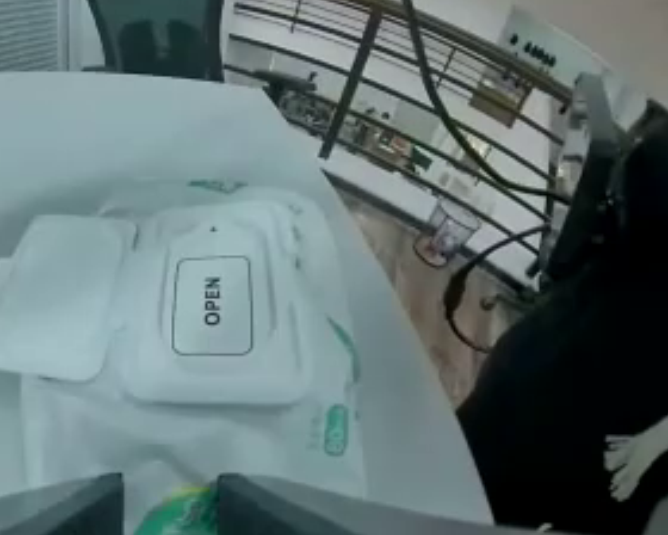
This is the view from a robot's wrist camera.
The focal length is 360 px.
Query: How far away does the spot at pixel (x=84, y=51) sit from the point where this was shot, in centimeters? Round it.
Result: approximately 94 centimeters
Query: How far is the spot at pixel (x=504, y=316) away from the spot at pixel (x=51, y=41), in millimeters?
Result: approximately 2315 millimeters
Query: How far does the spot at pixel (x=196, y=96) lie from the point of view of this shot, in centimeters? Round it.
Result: approximately 39 centimeters
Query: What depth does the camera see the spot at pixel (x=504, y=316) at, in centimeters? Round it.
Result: approximately 201 centimeters
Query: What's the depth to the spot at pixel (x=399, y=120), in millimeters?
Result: approximately 1890 millimeters
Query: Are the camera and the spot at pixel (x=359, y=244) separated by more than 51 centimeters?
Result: nope
